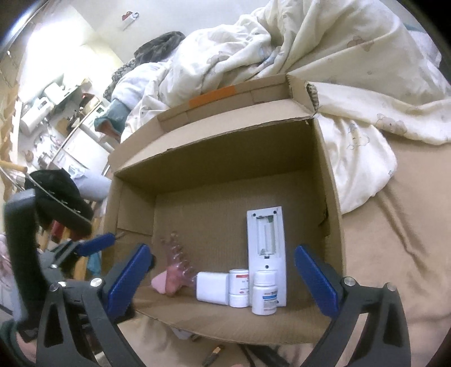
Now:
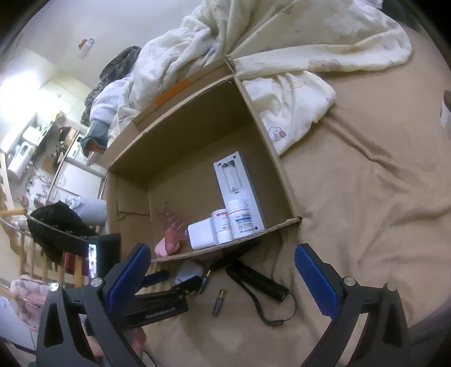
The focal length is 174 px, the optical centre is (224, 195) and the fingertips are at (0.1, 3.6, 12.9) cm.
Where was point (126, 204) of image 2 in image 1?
[128, 220]
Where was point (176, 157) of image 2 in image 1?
[200, 183]
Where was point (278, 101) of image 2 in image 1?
[336, 152]
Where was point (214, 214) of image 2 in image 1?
[234, 274]
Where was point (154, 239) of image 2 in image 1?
[153, 269]
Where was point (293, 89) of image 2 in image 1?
[358, 146]
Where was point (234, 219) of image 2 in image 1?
[259, 294]
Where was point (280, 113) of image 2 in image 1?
[335, 167]
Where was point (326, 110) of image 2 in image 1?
[385, 184]
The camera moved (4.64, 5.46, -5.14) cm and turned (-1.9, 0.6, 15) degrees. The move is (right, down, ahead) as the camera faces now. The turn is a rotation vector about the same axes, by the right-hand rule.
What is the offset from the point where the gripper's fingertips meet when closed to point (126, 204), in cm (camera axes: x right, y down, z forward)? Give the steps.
In image 1: (128, 220)
Lens distortion: too large to triangulate
Depth by eye ≈ 30.4 cm
Right of the camera ≈ -19.1 cm
Down from the camera ≈ 1.8 cm
Offset = (right, down, depth) - fingertips = (-19.1, 1.8, 30.4) - (0.1, 3.6, 12.9) = (-19.2, -1.8, 17.5) cm
Is that point where the fingertips would close? no
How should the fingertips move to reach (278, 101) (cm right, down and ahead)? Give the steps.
In image 1: (336, 152)
Lens distortion: too large to triangulate
Depth by eye ≈ 26.1 cm
Right of the camera ≈ 9.5 cm
Down from the camera ≈ -16.5 cm
Offset = (right, down, depth) - fingertips = (9.5, -16.5, 26.1) - (0.1, 3.6, 12.9) = (9.4, -20.1, 13.2) cm
Is that point where the fingertips would close? no
